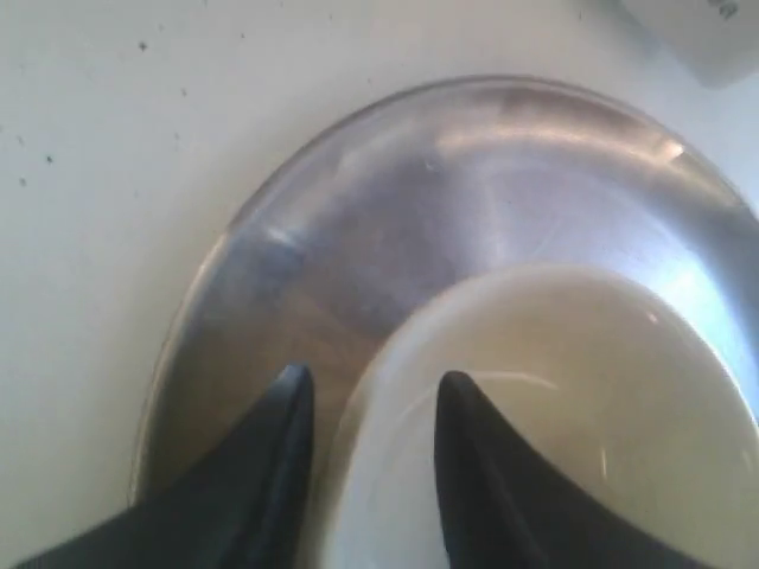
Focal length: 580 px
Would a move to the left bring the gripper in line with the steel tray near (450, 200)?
No.

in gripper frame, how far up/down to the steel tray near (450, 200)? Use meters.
up by 0.022

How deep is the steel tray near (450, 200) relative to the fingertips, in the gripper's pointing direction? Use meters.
0.089

